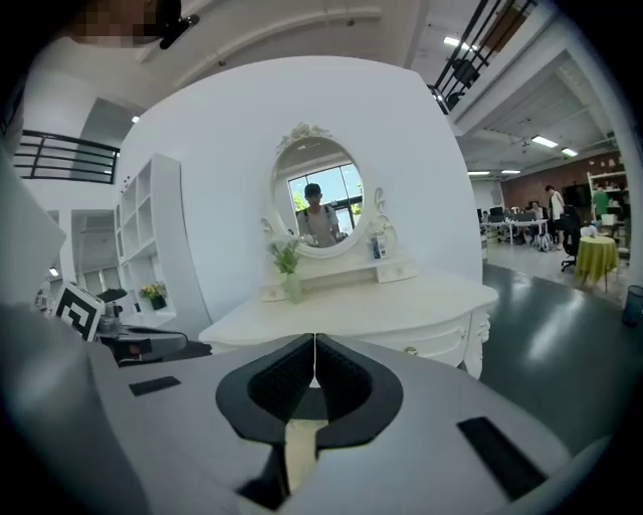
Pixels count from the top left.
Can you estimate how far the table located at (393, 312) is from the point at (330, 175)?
approx 66 cm
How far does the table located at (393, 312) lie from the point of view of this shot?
I'd say 37 cm.
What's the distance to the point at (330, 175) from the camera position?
It's about 70 cm away.
